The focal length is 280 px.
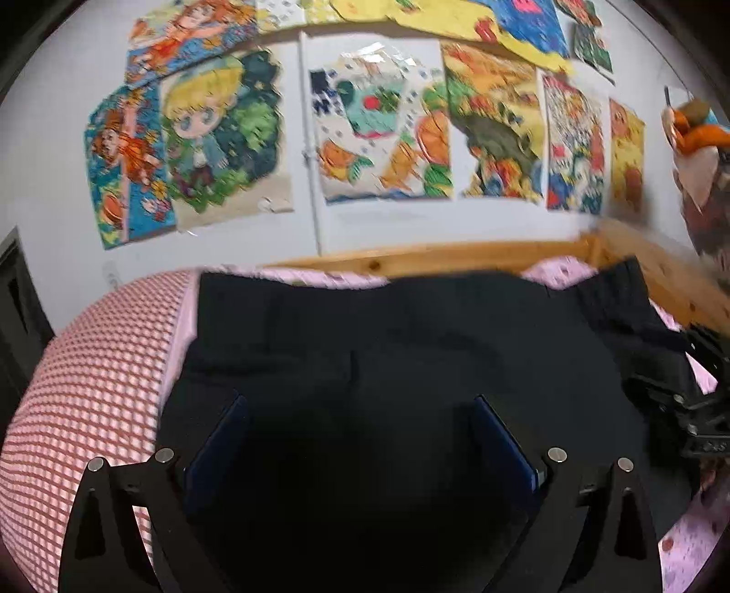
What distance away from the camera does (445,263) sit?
53.8 cm

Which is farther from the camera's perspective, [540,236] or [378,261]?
[540,236]

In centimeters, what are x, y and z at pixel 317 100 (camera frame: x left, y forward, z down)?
(8.0, 39.9, -39.8)

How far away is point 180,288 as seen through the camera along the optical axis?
0.783ft

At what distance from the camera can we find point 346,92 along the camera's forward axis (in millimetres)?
399

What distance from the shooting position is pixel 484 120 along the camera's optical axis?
1.456ft

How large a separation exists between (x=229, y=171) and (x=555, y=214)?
769mm

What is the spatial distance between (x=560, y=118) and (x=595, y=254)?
37.1cm

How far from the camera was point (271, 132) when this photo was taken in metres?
0.420

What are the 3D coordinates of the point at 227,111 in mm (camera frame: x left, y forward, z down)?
(251, 379, -386)

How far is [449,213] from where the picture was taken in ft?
1.804

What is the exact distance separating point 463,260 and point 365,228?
8.29 inches

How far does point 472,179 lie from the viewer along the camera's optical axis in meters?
0.516

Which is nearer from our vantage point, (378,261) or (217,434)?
(217,434)

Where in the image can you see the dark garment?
(410, 346)

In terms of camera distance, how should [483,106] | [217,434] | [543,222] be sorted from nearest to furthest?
[217,434], [483,106], [543,222]

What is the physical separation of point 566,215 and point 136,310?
893 mm

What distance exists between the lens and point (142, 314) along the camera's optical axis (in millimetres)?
200
